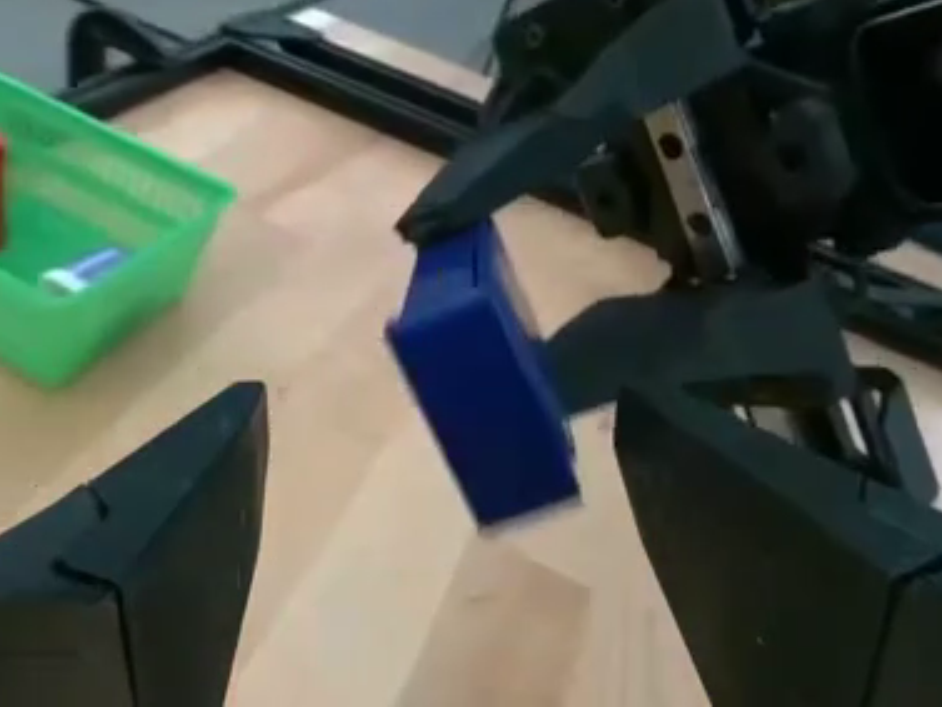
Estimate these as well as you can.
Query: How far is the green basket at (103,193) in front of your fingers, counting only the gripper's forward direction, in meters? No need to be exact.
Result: approximately 0.28 m
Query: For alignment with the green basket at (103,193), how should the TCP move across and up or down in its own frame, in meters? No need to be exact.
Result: left 0.14 m; down 0.04 m
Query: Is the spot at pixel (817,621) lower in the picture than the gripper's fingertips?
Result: yes
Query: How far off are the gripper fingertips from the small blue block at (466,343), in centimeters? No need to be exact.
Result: approximately 1 cm
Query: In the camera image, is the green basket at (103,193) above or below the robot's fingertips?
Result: above
